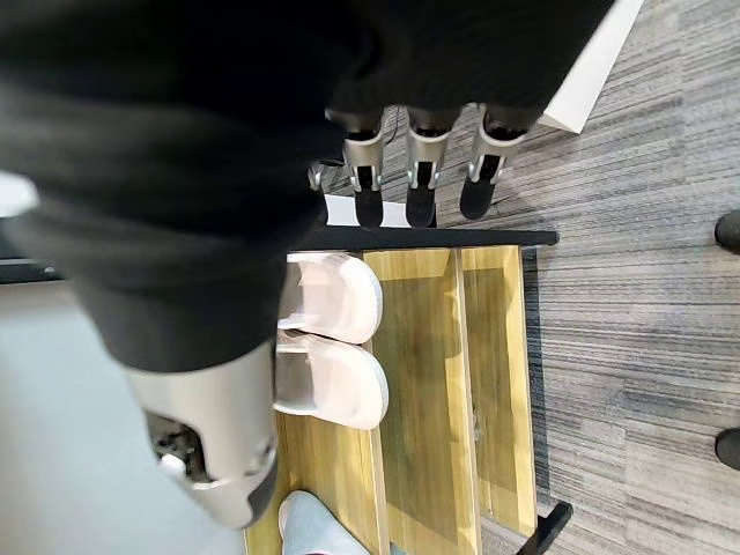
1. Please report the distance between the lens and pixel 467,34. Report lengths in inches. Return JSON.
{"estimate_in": 2.0}
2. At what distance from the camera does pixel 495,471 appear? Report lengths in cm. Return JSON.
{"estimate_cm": 62.3}
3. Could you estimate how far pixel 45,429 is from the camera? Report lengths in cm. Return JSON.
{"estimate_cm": 35.4}
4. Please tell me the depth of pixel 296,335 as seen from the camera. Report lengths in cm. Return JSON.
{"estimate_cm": 41.1}
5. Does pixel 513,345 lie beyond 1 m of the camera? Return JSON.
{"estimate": false}
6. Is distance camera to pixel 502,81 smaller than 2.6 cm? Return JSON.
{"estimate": false}
